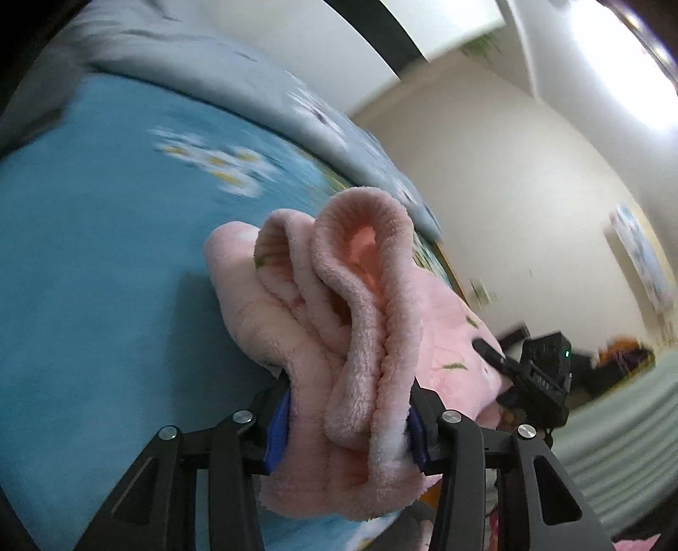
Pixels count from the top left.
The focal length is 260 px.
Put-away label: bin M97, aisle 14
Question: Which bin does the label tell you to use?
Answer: The label says to use bin M97.

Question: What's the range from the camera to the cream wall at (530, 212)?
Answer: Approximately 1.782 metres.

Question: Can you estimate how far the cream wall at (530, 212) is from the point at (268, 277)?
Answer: Approximately 2.482 metres.

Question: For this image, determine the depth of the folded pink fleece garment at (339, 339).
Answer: Approximately 0.103 metres.

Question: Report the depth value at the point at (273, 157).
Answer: Approximately 0.431 metres.

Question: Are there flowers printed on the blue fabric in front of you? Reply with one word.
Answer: Yes

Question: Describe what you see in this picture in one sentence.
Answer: A black gripper is holding a bunched-up piece of soft pink fabric over blue floral bedding in a room with pale walls.

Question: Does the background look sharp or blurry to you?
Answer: Blurry

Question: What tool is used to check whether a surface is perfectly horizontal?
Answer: A spirit level

